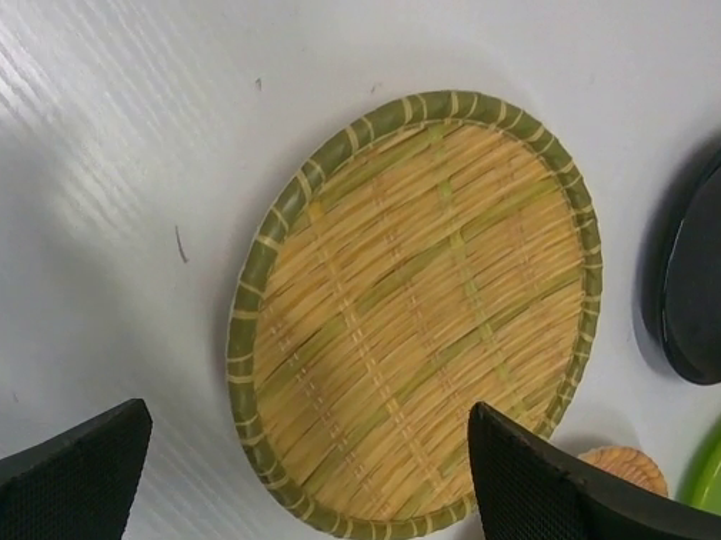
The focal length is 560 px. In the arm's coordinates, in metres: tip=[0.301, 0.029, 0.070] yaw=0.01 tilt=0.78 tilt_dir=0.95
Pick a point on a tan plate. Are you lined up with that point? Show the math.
Tan plate: at (420, 282)
Where the gripper would land if it went straight down: (246, 369)
Gap right in the picture ≈ 0.078 m
Gap up in the picture ≈ 0.021 m
Picture right, in the arm's axes = (cos(yaw), sin(yaw)) = (cos(0.01), sin(0.01)) = (1.000, 0.010)
Picture up, in the arm's axes = (-sin(yaw), cos(yaw)) = (-0.010, 1.000)
Move = gap right × picture right + gap up × picture up = 0.078 × (1.000, 0.010) + 0.021 × (-0.010, 1.000) = (0.078, 0.022) m
Target = tip + move = (0.301, 0.029) + (0.078, 0.022) = (0.379, 0.051) m
Length of the move = √(0.078² + 0.022²) = 0.081 m
Lined up (within 0.02 m)? 0.081 ≥ 0.02, so no
